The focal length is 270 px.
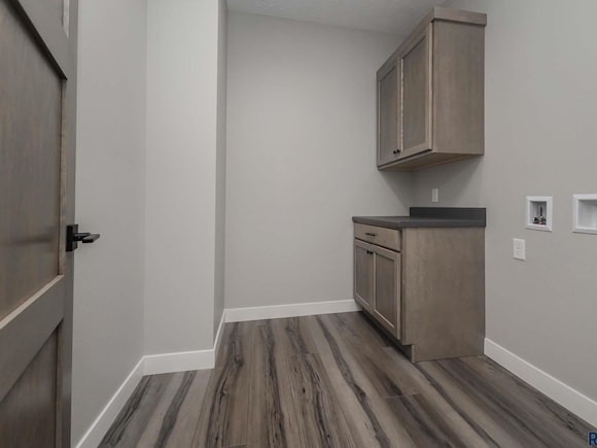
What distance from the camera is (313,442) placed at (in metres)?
1.12

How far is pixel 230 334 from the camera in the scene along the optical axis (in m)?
2.12

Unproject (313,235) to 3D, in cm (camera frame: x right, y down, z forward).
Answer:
(14, 10, 250)

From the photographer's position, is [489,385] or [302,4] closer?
[489,385]

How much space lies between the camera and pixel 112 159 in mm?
1230

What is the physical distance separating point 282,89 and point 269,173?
2.46 feet

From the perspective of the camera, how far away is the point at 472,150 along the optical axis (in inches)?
69.3

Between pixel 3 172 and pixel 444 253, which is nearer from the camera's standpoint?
pixel 3 172

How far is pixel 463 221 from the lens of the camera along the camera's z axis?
174 cm

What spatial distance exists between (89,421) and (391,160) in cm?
234

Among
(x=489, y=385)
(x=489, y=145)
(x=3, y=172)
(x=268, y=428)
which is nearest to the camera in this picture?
(x=3, y=172)

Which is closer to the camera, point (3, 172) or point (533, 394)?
point (3, 172)

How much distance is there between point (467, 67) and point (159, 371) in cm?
267

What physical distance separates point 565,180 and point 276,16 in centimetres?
243

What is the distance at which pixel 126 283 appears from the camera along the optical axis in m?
1.38

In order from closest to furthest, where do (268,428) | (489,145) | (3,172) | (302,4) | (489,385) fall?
(3,172), (268,428), (489,385), (489,145), (302,4)

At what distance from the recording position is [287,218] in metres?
2.45

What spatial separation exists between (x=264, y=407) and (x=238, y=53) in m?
2.56

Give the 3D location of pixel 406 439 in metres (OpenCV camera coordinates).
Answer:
(0.45, 0.89, 1.13)

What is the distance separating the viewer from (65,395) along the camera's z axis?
0.70 meters

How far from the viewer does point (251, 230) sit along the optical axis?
2399mm

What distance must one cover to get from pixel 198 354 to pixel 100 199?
1045 millimetres

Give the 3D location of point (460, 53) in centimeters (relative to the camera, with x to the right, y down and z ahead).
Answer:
(104, -109, 173)
